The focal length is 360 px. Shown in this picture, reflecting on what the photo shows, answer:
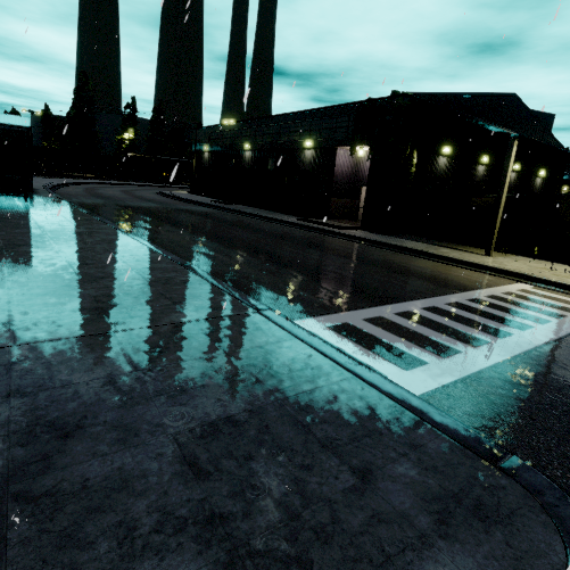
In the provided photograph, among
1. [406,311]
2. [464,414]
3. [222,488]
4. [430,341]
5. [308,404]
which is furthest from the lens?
[406,311]

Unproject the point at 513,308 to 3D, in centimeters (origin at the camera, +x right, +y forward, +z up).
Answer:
(609, 1012, -59)

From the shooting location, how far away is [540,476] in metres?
3.60

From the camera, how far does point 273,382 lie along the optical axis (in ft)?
15.1

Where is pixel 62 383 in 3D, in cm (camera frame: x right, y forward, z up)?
(-248, 404, -108)

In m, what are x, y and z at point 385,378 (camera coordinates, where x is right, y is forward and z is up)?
(1.31, 5.00, -1.21)

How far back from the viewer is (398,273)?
42.2 ft

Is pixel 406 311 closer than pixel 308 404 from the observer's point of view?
No

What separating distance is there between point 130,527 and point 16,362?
9.39 feet

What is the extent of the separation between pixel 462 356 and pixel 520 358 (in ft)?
3.74

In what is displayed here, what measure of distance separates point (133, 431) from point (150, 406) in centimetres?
40

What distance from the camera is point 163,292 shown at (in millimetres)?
7308

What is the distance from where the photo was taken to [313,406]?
4226 millimetres

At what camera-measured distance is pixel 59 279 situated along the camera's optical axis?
7394 millimetres

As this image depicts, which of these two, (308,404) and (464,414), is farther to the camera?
(464,414)

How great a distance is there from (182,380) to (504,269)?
1396 cm

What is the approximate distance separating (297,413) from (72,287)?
541 cm

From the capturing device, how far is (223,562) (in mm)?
2476

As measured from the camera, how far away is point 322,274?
11.5 m

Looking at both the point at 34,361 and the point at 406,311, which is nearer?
the point at 34,361

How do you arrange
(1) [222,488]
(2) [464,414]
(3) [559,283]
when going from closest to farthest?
(1) [222,488]
(2) [464,414]
(3) [559,283]

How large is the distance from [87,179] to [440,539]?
65.2m

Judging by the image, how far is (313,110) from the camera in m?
25.7
